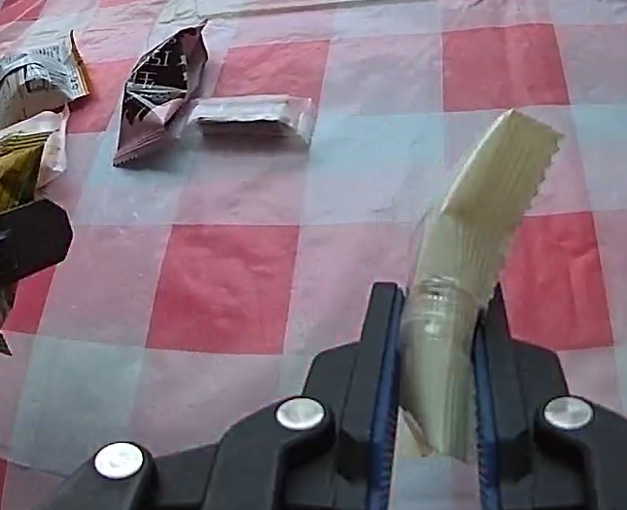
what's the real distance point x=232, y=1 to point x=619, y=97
0.220 meters
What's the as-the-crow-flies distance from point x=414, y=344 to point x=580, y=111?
0.179 meters
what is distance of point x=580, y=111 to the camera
0.232 meters
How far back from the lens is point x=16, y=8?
0.390 meters
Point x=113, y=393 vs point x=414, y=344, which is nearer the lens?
point x=414, y=344
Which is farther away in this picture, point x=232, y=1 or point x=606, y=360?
point x=232, y=1
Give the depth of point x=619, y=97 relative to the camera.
0.231 meters
